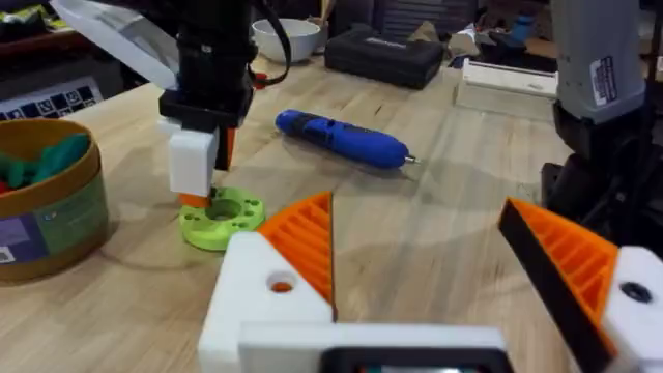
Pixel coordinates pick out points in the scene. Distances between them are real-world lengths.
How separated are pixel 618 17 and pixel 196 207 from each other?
0.427 m

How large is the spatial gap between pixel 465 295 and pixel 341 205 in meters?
0.172

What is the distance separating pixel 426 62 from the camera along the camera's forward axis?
0.757 metres

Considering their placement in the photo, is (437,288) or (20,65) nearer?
(437,288)

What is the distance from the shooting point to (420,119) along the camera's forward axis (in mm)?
669

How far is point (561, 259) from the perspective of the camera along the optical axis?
0.549 ft

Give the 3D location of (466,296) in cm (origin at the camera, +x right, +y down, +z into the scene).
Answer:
(13.1, 10.1, 35.7)

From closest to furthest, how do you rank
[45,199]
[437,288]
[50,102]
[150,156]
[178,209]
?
[45,199], [437,288], [178,209], [150,156], [50,102]

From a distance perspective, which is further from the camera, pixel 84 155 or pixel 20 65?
pixel 20 65

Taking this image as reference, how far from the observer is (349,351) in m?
0.100

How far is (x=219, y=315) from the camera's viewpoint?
116 mm

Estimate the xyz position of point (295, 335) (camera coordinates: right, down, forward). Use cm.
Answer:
(-0.9, 3.9, 10.1)

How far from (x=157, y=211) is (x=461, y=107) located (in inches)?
22.41

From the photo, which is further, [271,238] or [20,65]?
[20,65]

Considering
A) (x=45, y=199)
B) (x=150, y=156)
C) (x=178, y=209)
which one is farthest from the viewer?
(x=150, y=156)

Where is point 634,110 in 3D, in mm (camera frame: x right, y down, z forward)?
(293, -77, 361)

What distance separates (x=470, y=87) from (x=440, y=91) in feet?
0.276

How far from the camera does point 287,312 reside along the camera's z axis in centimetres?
11.8

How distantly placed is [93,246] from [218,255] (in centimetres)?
12.0

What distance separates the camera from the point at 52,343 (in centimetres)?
29.2

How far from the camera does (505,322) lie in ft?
1.107

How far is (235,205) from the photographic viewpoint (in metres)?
0.417

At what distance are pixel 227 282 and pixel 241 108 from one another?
0.748 ft
